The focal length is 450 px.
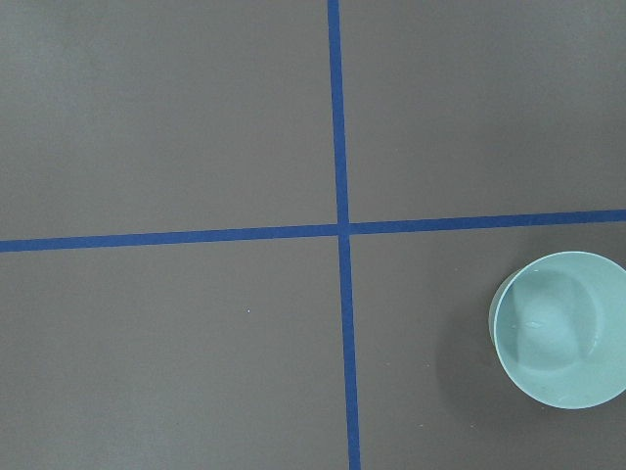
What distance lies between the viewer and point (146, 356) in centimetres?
40.8

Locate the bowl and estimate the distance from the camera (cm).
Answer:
(559, 329), 39.3 cm

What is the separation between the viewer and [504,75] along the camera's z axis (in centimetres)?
39.6

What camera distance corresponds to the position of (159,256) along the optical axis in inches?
16.08

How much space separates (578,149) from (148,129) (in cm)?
38.0

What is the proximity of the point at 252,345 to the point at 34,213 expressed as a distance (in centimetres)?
23.2

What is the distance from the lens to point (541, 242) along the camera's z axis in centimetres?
39.6

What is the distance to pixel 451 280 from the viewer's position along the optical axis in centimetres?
39.8

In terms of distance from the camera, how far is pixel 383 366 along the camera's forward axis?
1.314 feet

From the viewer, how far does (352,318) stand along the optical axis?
402mm

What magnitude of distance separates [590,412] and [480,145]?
0.252 meters

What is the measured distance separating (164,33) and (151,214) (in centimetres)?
16.4

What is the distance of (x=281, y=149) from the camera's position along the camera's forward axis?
1.326 feet

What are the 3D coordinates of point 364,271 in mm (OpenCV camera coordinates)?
(45, 31, 401)

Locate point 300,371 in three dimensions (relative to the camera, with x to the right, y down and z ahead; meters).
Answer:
(-0.011, 0.119, 0.403)
